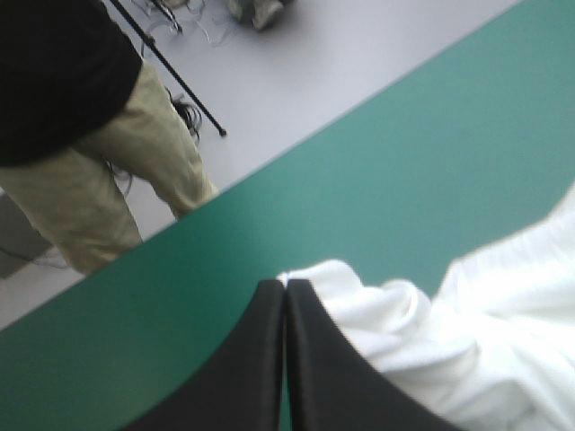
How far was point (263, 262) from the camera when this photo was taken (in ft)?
1.901

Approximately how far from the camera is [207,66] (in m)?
2.260

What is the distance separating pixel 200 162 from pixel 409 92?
56.8 centimetres

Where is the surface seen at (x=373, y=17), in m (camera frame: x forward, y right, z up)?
(2.066, 0.413, 0.815)

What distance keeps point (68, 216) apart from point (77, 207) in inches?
1.00

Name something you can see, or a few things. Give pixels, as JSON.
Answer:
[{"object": "T-shirt", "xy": [377, 314]}]

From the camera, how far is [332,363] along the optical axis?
0.253 ft

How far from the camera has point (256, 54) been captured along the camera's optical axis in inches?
86.18

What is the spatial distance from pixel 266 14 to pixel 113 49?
155.1 centimetres

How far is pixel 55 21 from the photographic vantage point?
649 mm

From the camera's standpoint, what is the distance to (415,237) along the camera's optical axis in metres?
0.536

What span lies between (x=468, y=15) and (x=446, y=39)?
15.6 cm

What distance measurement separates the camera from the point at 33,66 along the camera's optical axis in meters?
0.647

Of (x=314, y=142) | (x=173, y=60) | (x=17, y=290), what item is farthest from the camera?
(x=173, y=60)

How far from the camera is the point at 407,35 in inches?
76.14

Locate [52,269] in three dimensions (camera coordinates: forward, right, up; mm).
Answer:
(1863, -960, -318)

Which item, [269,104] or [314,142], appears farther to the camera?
[269,104]
